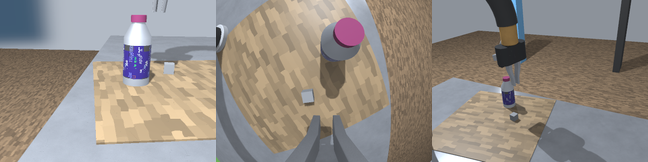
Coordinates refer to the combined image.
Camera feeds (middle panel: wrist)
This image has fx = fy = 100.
What move in the plane perpendicular to the gripper's axis makes the tool tip face the bottle at (345, 36) head-on?
A: right: 1.8 cm, down: 8.5 cm B: right: 1.8 cm, up: 8.5 cm
Answer: B
Is the cube at (308, 95) to your left, gripper-wise?
A: Yes B: No
Answer: A
If the end effector travels 6.3 cm straight along where it's pointed, does it stop short of the cube at (308, 95)?
A: Yes B: No
Answer: A
how far forward along the approach axis is the bottle at (345, 36) relative to the finger tips
[centimeters]
Answer: 0.9 cm
